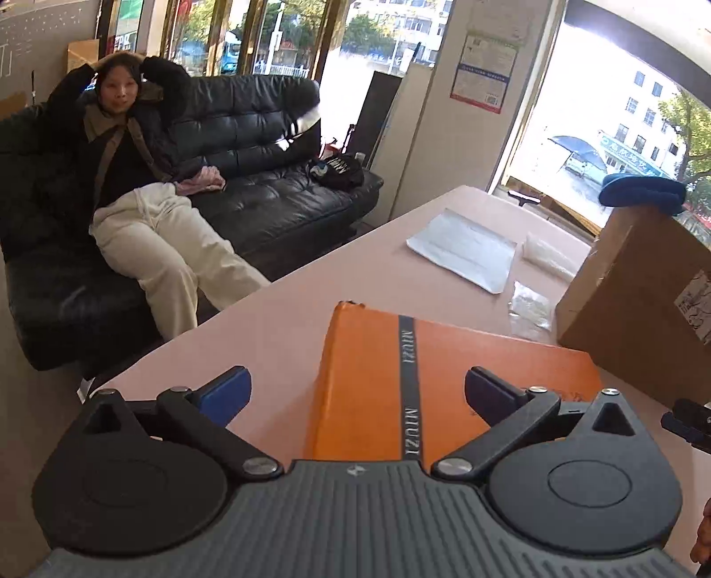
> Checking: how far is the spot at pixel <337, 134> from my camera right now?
2.440 m
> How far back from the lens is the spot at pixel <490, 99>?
1.415 m
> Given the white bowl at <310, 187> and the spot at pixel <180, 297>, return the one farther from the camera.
not visible
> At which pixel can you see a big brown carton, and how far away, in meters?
<640, 320>, 0.411 m
